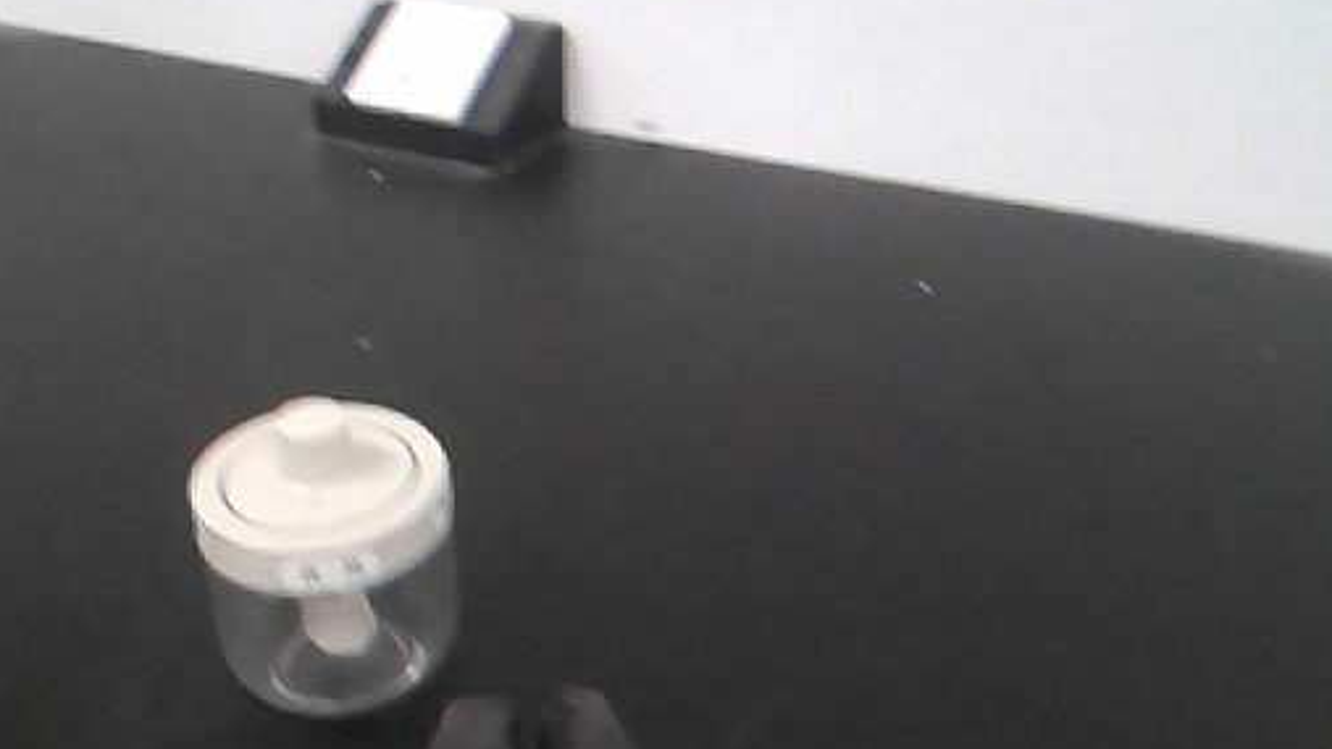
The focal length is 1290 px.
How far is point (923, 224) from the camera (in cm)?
72.6
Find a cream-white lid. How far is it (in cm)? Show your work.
Position in the image: (324, 495)
Opposite edges: (190, 496), (450, 496)
Span in pixels = 450 − 190 = 260 px
Physical span ≈ 8.1 cm
Depth = focal length × physical span ÷ span in pixels = 1290 × 8.1 ÷ 260 = 40.2 cm
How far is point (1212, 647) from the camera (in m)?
0.452
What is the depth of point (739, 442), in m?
0.559
